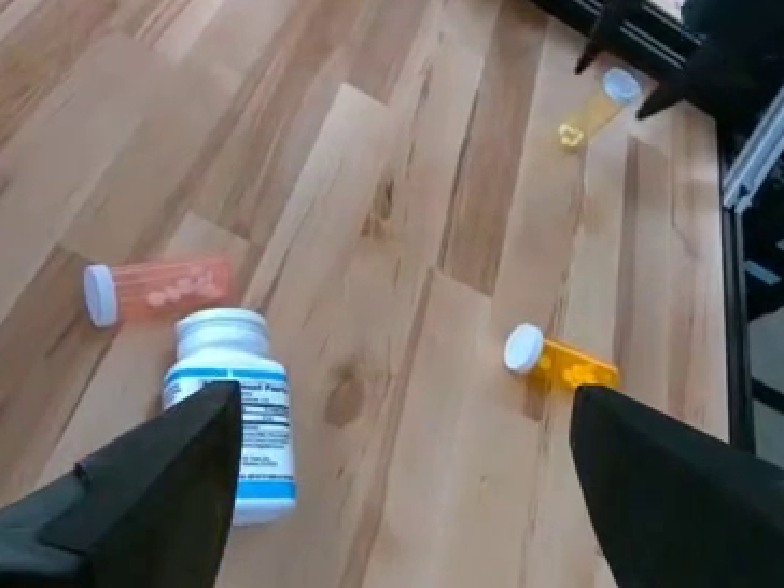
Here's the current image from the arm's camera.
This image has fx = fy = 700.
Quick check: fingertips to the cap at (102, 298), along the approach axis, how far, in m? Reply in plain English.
Ignoring sideways offset, the cap at (102, 298) is ahead of the fingertips along the approach axis by 0.175 m.
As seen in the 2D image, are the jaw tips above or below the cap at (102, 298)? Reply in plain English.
The jaw tips appear below the cap at (102, 298) in the 2D image.
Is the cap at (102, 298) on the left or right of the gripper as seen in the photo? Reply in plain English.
In the photo, the cap at (102, 298) is found to the left of the gripper.
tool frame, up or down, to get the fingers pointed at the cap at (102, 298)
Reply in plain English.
In the gripper's frame, the vertical direction toward the cap at (102, 298) is down.
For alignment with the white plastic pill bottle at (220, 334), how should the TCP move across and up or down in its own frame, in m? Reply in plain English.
Aligning the claw with the white plastic pill bottle at (220, 334) in gripper coordinates takes 0.067 m to the left and 0.058 m down.
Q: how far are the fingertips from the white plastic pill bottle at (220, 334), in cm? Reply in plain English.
The distance separating the white plastic pill bottle at (220, 334) from the fingertips is 19.1 cm.
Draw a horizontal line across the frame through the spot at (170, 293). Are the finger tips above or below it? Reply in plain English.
The finger tips appear below the spot at (170, 293) in the frame.
